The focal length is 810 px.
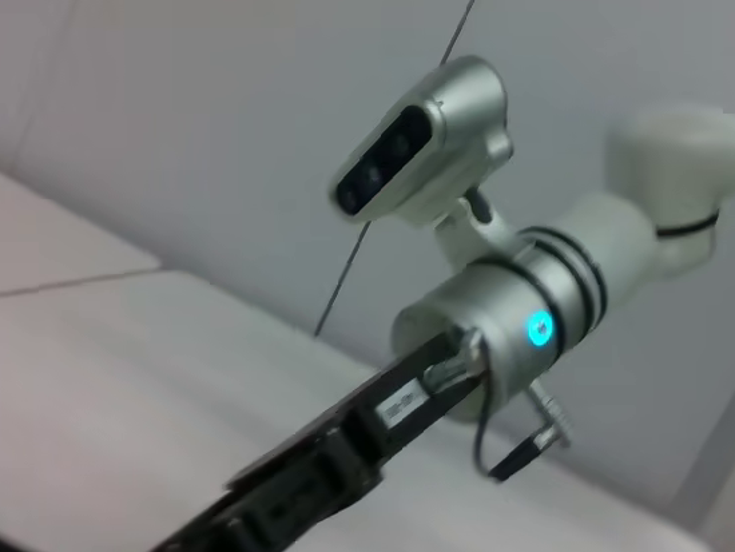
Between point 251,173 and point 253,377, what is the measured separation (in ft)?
0.869

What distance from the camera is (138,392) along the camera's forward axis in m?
0.544

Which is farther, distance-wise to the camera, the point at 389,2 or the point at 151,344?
the point at 389,2

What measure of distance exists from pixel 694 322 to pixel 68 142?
2.187ft

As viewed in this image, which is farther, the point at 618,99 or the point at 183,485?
the point at 618,99

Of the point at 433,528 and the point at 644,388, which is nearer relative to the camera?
the point at 433,528

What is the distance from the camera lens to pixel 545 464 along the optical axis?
0.793m

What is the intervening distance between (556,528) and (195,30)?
592 millimetres

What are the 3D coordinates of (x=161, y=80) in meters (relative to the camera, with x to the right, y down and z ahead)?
(-0.216, -0.205, 0.857)

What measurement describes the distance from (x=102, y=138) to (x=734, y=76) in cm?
63.2

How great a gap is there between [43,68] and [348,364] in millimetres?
457

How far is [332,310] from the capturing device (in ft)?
2.757

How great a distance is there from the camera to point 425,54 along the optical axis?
2.619 feet

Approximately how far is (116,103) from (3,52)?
14.2cm

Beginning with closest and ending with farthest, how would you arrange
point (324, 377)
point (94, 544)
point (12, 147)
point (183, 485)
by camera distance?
point (94, 544)
point (183, 485)
point (324, 377)
point (12, 147)

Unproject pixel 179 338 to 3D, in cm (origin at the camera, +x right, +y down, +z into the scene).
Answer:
(-15.4, 5.2, 67.3)

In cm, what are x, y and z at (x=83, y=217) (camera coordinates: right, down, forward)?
(-30.6, -6.4, 88.4)

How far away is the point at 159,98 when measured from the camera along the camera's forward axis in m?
0.859

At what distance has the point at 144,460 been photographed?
0.466m

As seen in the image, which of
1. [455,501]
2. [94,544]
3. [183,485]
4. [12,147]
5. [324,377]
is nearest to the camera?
[94,544]

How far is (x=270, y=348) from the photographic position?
75.4 cm

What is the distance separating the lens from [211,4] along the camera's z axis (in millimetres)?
838

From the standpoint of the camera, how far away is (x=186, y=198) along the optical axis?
86.3 centimetres
